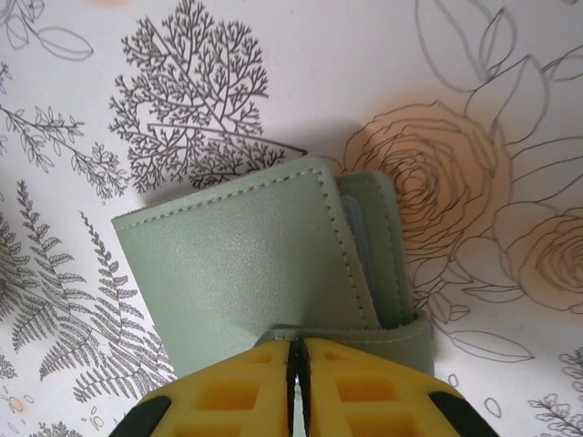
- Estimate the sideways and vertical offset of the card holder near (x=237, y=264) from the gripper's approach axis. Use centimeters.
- left 1.6 centimeters, then up 2.1 centimeters
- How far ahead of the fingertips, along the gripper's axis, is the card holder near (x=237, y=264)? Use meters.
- approx. 0.011 meters
